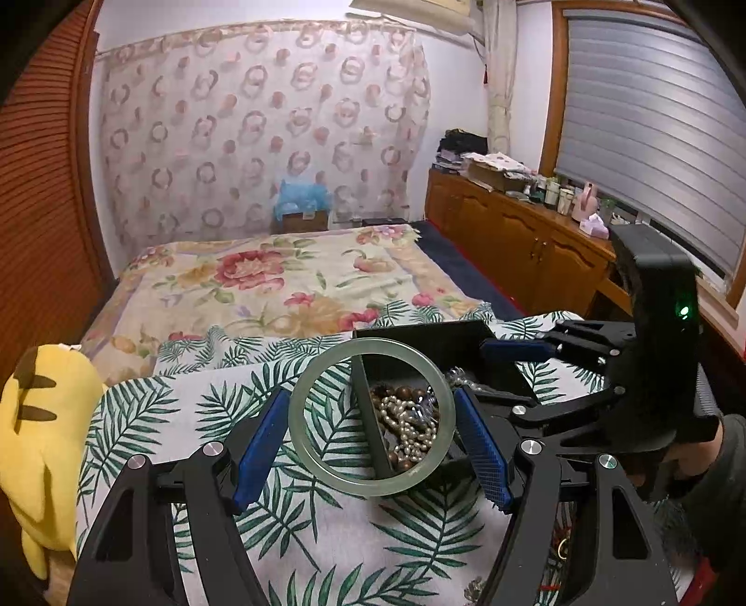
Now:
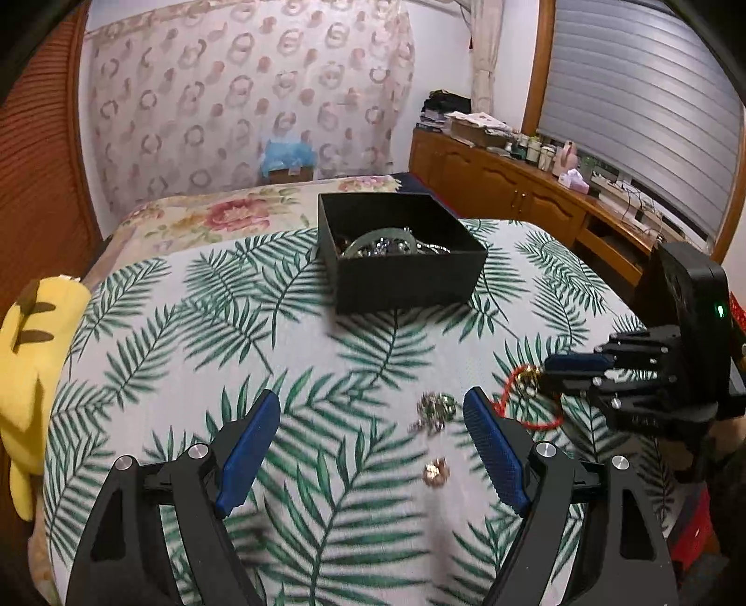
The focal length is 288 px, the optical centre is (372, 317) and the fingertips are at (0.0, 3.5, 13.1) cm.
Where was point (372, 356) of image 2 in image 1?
[422, 546]
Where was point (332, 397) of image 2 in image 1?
[384, 593]
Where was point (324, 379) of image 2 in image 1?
[375, 575]
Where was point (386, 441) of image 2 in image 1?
out of view
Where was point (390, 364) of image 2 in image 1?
[440, 553]
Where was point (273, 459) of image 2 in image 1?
out of view
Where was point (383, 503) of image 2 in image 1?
out of view
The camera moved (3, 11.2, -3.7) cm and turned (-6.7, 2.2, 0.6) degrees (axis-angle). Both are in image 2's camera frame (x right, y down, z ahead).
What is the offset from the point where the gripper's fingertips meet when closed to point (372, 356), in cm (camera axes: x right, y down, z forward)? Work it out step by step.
Same point in image 1: (422, 546)
Lens distortion: too large to triangulate
Depth by eye ~ 20.5 cm
Right of the camera = (x - centre x) * depth / focal length = (372 - 372) * 20.5 / 288 = 0.0 cm
Down from the camera = (y - centre y) * depth / focal length = (356 - 317) * 20.5 / 288 = 2.8 cm
From the fingertips = (right, down, depth) - fingertips = (0.0, 2.8, 20.5) - (0.0, 3.5, 13.1) = (0.0, -0.7, 7.4) cm
Would the fingertips close on that exact spot? no
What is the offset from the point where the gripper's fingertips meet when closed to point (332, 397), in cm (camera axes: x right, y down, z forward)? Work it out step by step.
Same point in image 1: (384, 593)
Lens distortion: too large to triangulate
Depth by eye ~ 17.8 cm
Right of the camera ~ -2.6 cm
Down from the camera ~ 5.1 cm
From the fingertips = (right, down, depth) - fingertips = (-2.6, 5.1, 17.8) - (0.0, 3.5, 13.1) = (-2.6, 1.6, 4.7) cm
Would the fingertips close on that exact spot? no
